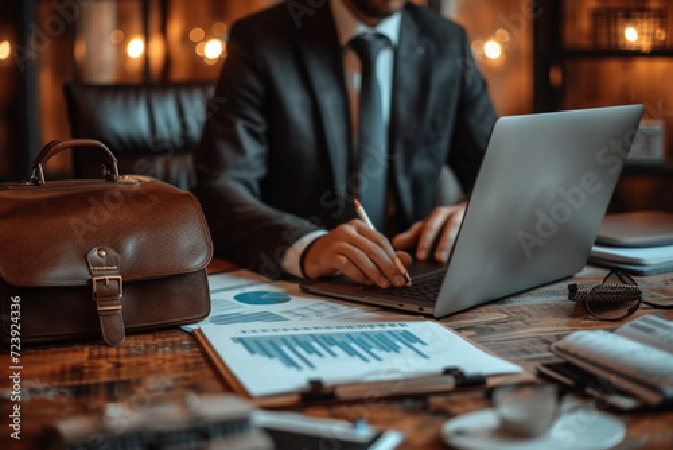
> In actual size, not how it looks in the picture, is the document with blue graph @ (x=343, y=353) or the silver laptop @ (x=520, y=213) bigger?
The silver laptop
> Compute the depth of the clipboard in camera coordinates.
~1.07 metres
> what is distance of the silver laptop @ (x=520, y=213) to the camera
~1.35 metres
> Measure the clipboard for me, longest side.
~0.26 metres
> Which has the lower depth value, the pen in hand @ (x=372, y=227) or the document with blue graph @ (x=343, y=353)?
The document with blue graph
